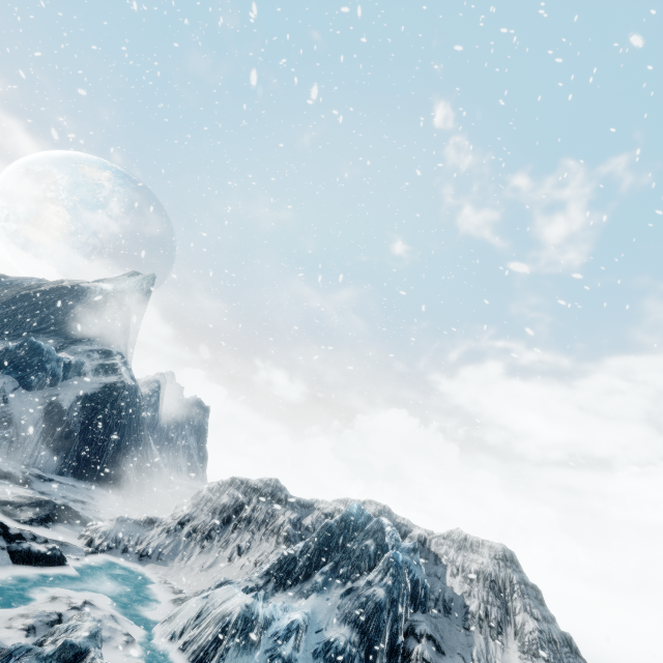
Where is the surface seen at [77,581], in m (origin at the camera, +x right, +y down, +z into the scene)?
(-8.40, 8.26, 10.95)

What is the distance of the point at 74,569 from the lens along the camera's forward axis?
1132 cm

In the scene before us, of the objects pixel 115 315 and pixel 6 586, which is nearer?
pixel 6 586

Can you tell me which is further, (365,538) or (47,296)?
(47,296)

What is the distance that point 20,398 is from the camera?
2972cm

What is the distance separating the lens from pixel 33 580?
9.77m

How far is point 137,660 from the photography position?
25.0 ft

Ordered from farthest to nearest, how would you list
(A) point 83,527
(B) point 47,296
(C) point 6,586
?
(B) point 47,296 → (A) point 83,527 → (C) point 6,586

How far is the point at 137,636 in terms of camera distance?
8.63 meters

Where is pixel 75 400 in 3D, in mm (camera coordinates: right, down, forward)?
(-25958, 6975, 33562)

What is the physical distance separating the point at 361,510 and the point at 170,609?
9.05 meters

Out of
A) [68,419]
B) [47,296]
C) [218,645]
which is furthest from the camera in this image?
[47,296]

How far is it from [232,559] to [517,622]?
1206cm

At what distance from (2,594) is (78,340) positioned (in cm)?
4531

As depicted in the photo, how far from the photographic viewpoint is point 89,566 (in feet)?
40.4

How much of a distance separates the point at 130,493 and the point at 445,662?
31950 mm

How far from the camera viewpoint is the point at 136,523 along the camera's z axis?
16.3 meters

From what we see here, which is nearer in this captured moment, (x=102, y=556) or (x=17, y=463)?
(x=102, y=556)

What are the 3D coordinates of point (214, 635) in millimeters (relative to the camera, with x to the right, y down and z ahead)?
(-3005, 7839, 8547)

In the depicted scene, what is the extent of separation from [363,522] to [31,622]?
12.4 m

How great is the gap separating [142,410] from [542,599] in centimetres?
4118

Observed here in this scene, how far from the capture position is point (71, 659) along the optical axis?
16.7 ft

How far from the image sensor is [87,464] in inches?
1208
